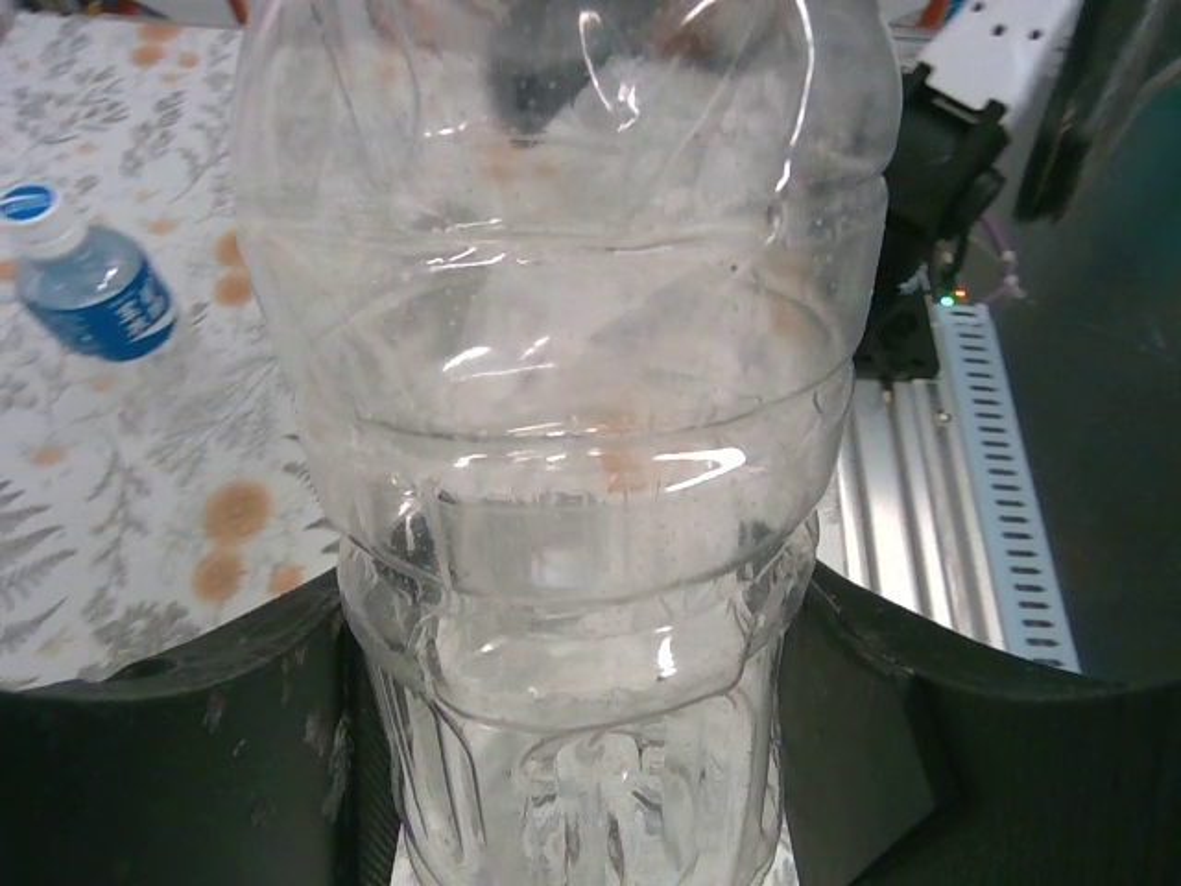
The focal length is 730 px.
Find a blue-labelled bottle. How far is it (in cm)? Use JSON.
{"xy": [87, 281], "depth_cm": 36.1}
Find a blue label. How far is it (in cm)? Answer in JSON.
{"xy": [130, 323], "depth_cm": 38.2}
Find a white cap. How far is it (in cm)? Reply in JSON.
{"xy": [47, 231], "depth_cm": 34.0}
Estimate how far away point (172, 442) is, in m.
0.458
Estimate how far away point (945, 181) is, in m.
0.415
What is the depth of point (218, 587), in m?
0.415
